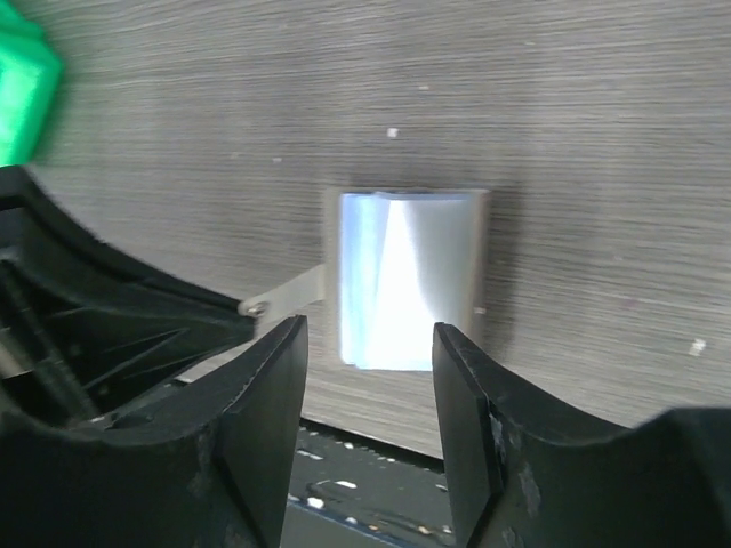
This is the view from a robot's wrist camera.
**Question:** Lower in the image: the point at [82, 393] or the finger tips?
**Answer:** The point at [82, 393].

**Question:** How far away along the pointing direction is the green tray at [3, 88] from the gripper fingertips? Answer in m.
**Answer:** 0.247 m.

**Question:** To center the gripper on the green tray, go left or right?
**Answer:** Left.

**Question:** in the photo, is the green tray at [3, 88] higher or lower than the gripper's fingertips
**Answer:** Higher.

